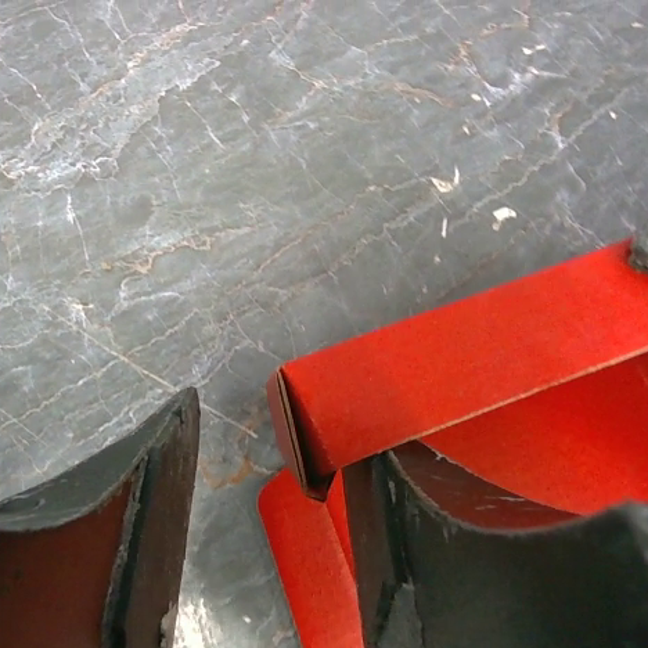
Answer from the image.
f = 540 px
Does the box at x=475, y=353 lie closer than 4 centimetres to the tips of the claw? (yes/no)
No.
